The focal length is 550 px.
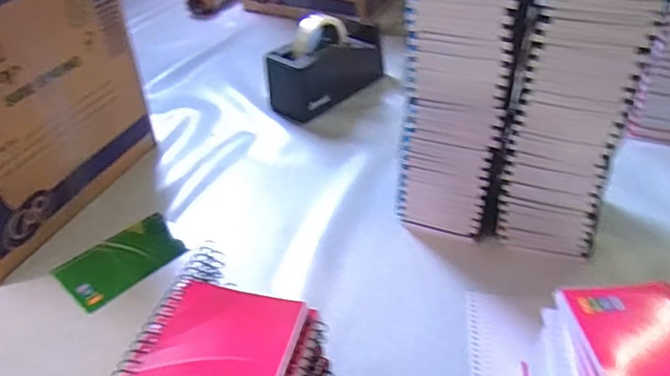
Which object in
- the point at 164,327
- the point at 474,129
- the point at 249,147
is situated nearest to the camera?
the point at 164,327

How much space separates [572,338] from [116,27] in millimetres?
567

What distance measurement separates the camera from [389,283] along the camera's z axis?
554 millimetres

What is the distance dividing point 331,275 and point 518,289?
186 mm

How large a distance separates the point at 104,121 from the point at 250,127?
7.69 inches

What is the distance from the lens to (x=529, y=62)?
46.3cm

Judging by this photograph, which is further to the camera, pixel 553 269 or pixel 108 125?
pixel 108 125

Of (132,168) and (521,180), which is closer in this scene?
(521,180)

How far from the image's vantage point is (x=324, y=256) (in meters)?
0.590

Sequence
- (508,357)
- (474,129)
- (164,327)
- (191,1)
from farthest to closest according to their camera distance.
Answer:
(191,1) > (474,129) > (508,357) > (164,327)

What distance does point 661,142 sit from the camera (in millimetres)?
712

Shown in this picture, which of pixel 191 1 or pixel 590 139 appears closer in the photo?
pixel 590 139

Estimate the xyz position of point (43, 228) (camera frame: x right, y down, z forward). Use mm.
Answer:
(-317, 44, 598)

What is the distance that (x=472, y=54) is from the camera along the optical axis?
1.547 ft

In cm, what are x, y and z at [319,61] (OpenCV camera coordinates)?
(-2.3, -18.0, 77.4)

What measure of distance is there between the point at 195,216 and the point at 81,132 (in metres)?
0.157

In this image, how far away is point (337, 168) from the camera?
0.699 meters

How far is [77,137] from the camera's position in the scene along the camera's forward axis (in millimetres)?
608

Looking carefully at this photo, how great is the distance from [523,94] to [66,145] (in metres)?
0.477

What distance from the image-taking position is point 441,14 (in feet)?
1.511

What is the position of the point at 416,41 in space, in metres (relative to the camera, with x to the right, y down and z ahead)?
(0.072, -0.129, 0.478)

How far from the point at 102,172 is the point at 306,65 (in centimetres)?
30.3

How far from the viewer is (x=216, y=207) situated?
25.22 inches
